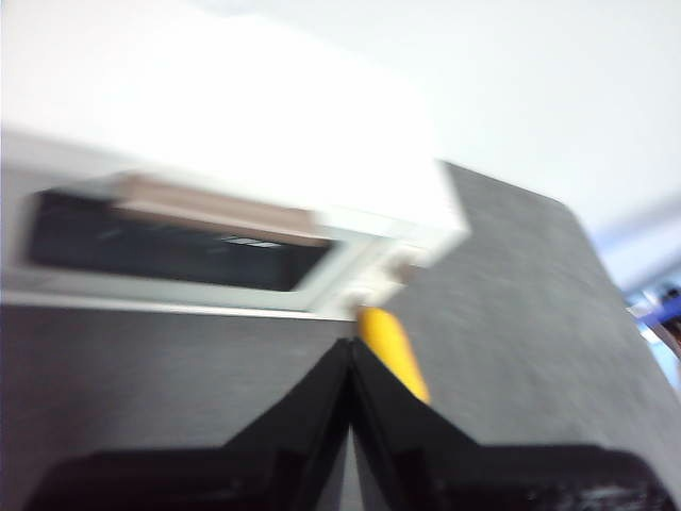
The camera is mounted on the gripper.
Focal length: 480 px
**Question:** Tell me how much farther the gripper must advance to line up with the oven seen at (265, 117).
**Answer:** 10.2 in.

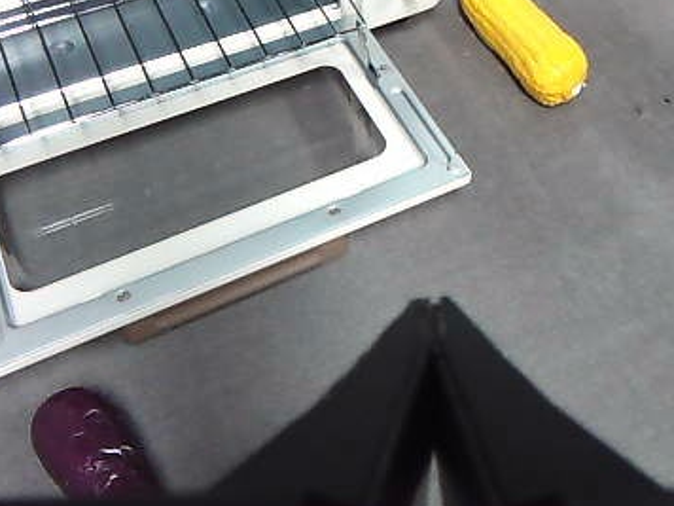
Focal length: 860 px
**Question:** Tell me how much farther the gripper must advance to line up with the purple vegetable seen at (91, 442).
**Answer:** 9.3 in.

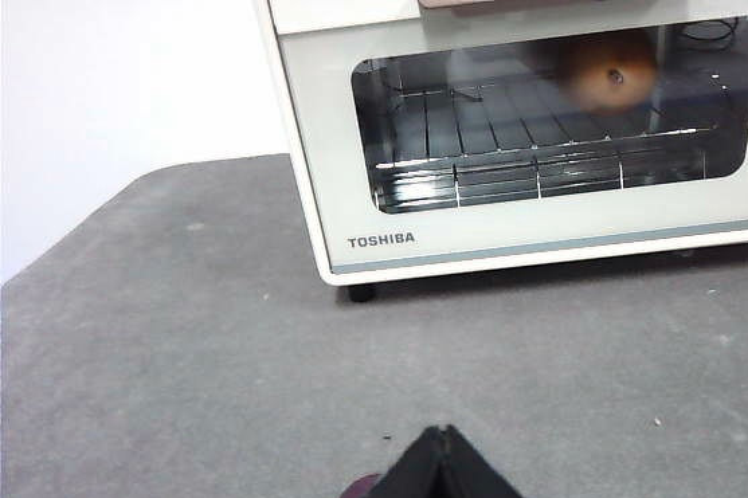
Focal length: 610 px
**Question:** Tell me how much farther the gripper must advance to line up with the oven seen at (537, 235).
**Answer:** 10.8 in.

